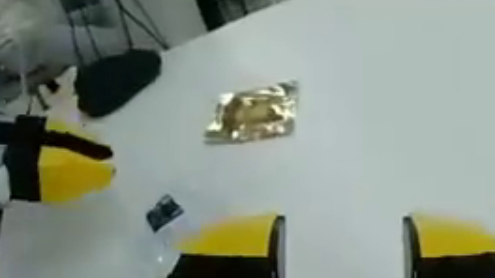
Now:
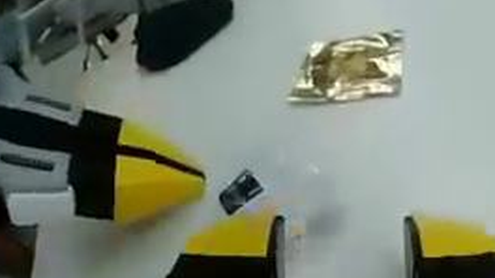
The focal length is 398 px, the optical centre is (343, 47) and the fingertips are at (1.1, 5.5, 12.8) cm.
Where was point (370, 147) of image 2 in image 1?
[274, 178]
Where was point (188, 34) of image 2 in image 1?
[125, 83]
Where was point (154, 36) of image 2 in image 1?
[93, 85]
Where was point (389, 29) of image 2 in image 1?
[287, 79]
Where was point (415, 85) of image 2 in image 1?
[311, 127]
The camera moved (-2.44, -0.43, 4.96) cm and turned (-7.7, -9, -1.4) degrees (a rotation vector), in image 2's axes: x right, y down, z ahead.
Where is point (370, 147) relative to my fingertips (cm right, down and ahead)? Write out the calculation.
Same point in image 1: (274, 178)
Lens distortion: too large to triangulate
Estimated depth ≈ 18.6 cm
Right of the camera = (x − centre x) × depth / focal length = (370 − 343) × 18.6 / 398 = 1.3 cm
Down from the camera = (y − centre y) × depth / focal length = (147 − 47) × 18.6 / 398 = 4.7 cm
From the fingertips = (right, down, depth) − fingertips = (1.3, 4.7, 18.6) − (1.1, 5.5, 12.8) = (0.2, -0.8, 5.8) cm
Would closing now pinch that exact spot? no
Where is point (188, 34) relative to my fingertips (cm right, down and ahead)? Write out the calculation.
Same point in image 1: (125, 83)
Lens distortion: too large to triangulate
Estimated depth ≈ 31.8 cm
Right of the camera ≈ -13.1 cm
Down from the camera ≈ -1.0 cm
From the fingertips = (right, down, depth) − fingertips = (-13.1, -1.0, 31.8) − (1.1, 5.5, 12.8) = (-14.2, -6.5, 19.0) cm
Would closing now pinch that exact spot? no
